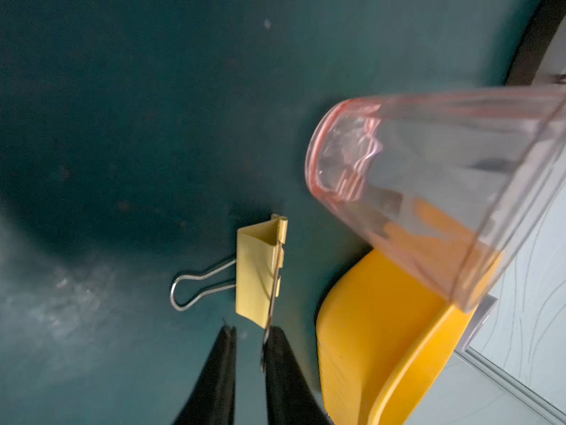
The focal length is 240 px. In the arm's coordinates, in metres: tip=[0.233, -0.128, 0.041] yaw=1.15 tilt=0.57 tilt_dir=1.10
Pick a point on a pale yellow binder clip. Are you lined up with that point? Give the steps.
Pale yellow binder clip: pixel (254, 259)
Going straight down, the gripper lands at: (215, 282)
Gap right in the image ≈ 0.013 m
Gap up in the image ≈ 0.019 m
Image right, in the arm's axes = (cos(yaw), sin(yaw)) = (cos(1.15), sin(1.15)) = (0.408, 0.913)
Image up, in the arm's axes = (-sin(yaw), cos(yaw)) = (-0.913, 0.408)
Move = gap right × image right + gap up × image up = 0.013 × (0.408, 0.913) + 0.019 × (-0.913, 0.408) = (-0.012, 0.020) m
Target = tip + move = (0.233, -0.128) + (-0.012, 0.020) = (0.221, -0.108) m
Length of the move = √((-0.012)² + 0.020²) = 0.023 m
Lined up (within 0.02 m)? 0.023 ≥ 0.02, so no
